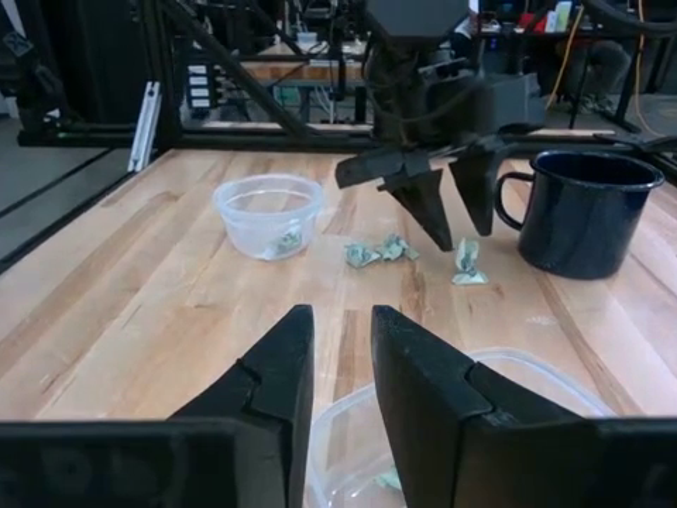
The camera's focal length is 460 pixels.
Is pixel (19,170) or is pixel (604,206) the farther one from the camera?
Pixel (19,170)
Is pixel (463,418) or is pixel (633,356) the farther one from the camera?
Pixel (633,356)
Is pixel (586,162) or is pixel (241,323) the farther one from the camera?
Pixel (586,162)
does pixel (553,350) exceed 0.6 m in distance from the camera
Nope
